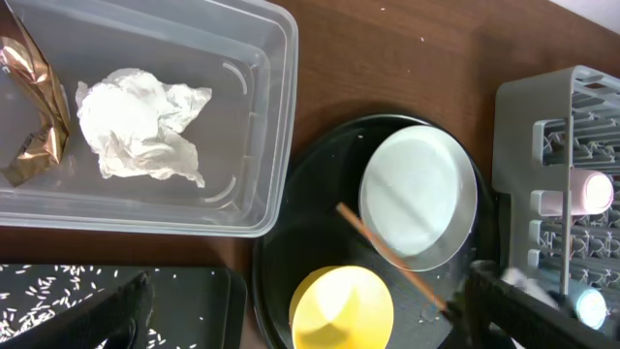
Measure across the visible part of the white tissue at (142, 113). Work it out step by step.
Actual size ≈ 9.3 cm
Edges: (137, 176), (147, 71)
Size in pixels = √((147 - 137)² + (176 - 71)²) = 105 px
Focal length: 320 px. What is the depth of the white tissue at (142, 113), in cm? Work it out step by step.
Depth = focal length · actual size / size in pixels = 320 · 9.3 / 105 = 28.3 cm
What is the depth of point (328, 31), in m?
0.388
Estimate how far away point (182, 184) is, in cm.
31.5
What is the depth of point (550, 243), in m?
0.410
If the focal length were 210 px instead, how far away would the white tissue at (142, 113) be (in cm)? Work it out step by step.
Depth = focal length · actual size / size in pixels = 210 · 9.3 / 105 = 18.6 cm
